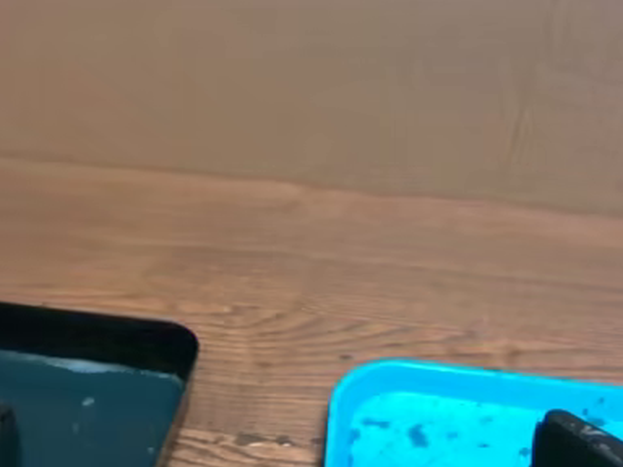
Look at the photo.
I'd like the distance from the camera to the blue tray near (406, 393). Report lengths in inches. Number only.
13.0
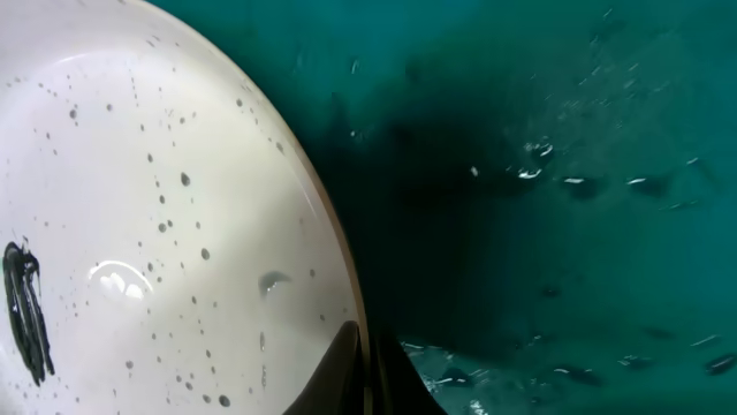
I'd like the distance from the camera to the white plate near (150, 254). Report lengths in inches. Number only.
4.4
